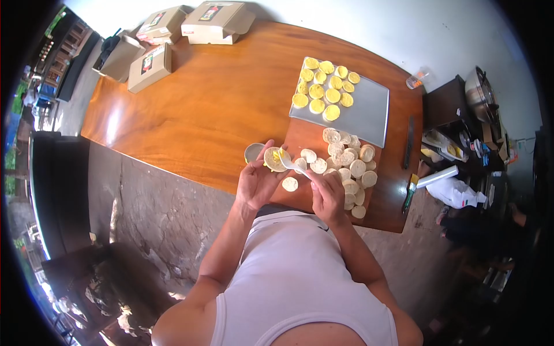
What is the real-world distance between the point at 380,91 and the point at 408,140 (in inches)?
11.07

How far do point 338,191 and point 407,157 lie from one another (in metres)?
0.622

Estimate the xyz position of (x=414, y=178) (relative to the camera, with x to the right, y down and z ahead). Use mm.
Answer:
(703, 37, 703)

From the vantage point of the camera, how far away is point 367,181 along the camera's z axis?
63.3cm

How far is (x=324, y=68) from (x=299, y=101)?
8.62 inches

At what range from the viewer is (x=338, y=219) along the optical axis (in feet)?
1.231

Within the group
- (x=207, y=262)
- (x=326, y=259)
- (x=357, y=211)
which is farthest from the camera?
(x=357, y=211)

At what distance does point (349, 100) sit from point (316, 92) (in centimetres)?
15.0

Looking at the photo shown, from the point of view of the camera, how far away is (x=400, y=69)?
2.397 ft

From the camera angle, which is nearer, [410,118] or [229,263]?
[229,263]

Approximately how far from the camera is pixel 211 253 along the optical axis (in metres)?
0.371

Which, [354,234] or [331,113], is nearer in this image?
[354,234]

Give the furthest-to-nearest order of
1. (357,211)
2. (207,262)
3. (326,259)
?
(357,211) > (207,262) > (326,259)

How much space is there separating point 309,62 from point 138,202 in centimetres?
202.4

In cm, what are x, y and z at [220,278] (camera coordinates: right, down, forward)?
(-13.2, 25.3, 35.2)

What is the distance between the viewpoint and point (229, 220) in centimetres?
38.7

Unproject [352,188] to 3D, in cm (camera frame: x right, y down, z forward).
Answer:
(29.4, 6.6, 64.4)

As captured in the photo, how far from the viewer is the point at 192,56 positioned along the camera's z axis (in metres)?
0.702

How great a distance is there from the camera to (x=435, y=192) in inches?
50.06

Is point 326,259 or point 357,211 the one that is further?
point 357,211

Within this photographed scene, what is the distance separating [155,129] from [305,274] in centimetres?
85.9

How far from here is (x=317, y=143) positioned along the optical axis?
0.684 m

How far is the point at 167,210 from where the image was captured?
4.872 feet
